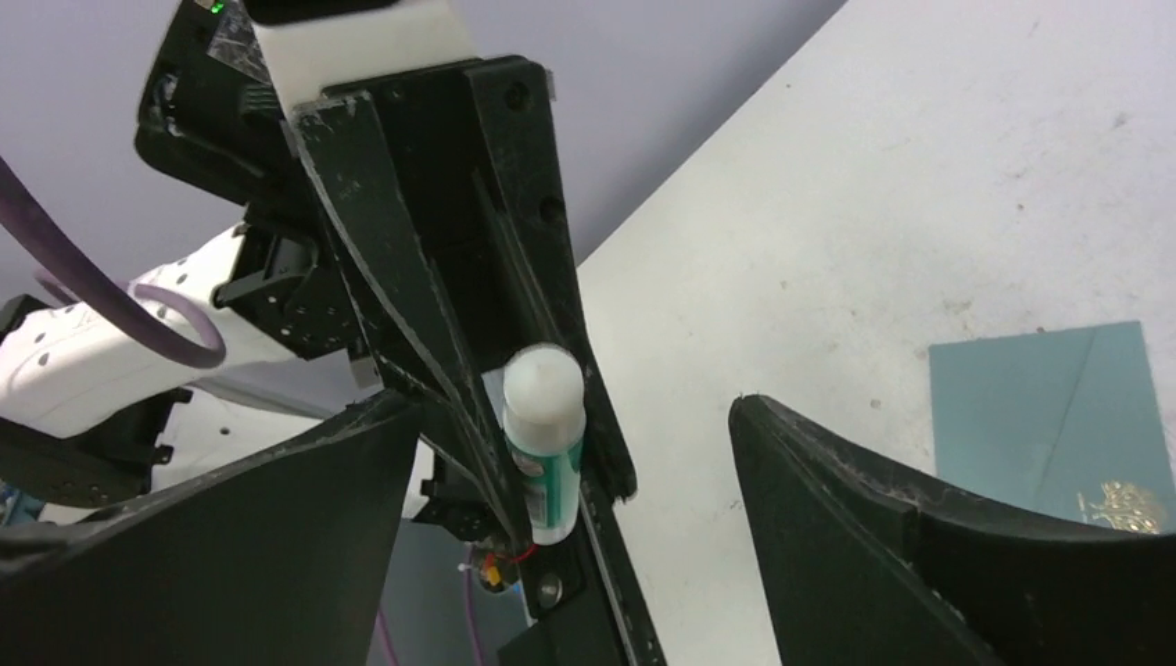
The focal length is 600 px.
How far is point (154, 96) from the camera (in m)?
0.206
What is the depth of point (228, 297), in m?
0.287
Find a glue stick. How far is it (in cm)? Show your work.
Location: (545, 419)
Edge pixels: (508, 444), (581, 444)
Size in the image = 581 − 508 = 73 px
Actual size ≈ 1.7 cm
Depth = focal length × actual size ÷ size in the image = 600 × 1.7 ÷ 73 = 14.0 cm
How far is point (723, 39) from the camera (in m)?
0.635
